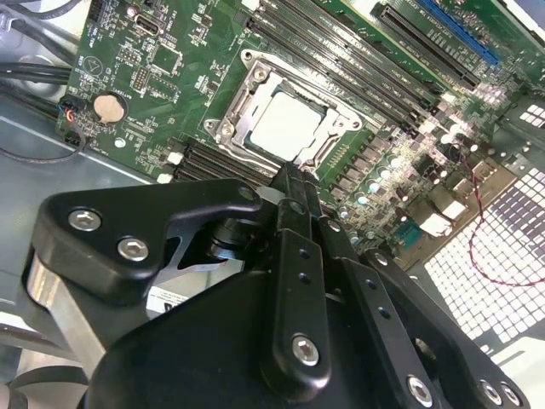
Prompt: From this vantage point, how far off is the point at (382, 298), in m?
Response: ~0.088 m

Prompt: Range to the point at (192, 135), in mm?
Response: ~254 mm

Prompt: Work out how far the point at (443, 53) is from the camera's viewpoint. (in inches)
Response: ~8.8 in

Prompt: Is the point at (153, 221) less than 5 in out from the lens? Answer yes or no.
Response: yes

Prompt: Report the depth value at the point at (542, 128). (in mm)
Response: ~226 mm

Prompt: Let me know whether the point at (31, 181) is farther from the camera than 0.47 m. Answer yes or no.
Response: no

